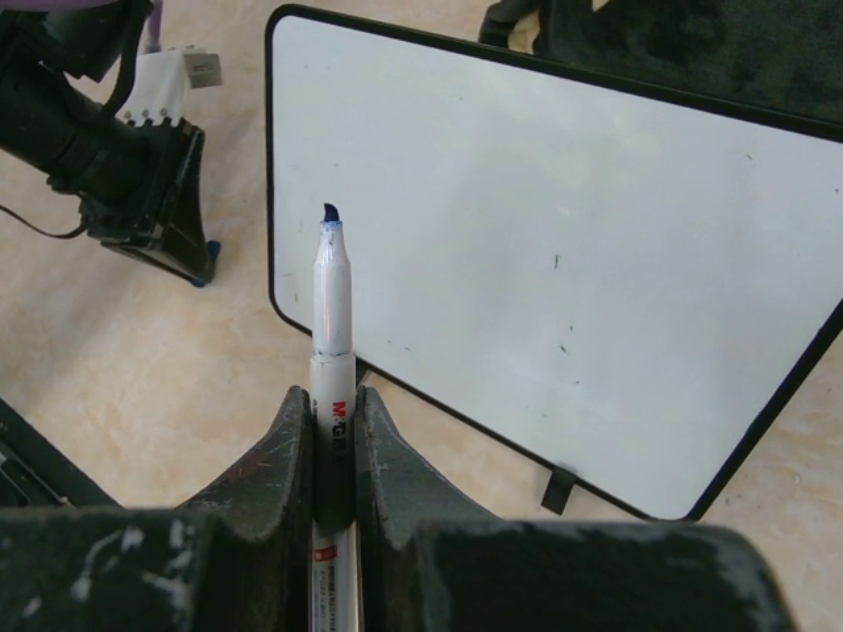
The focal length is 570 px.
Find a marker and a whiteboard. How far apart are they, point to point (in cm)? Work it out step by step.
Marker: pixel (333, 358), depth ≈ 12.0 cm
Whiteboard: pixel (617, 242), depth ≈ 24.9 cm
Difference across the image ≈ 12.6 cm
Depth difference = 24.9 − 12.0 = 12.9 cm
Straight-line distance = √(difference across the image² + depth difference²) = √(12.6² + 12.9²) = 18.0 cm
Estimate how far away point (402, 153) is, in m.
0.29
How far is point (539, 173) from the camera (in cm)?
25.6
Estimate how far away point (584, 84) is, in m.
0.23
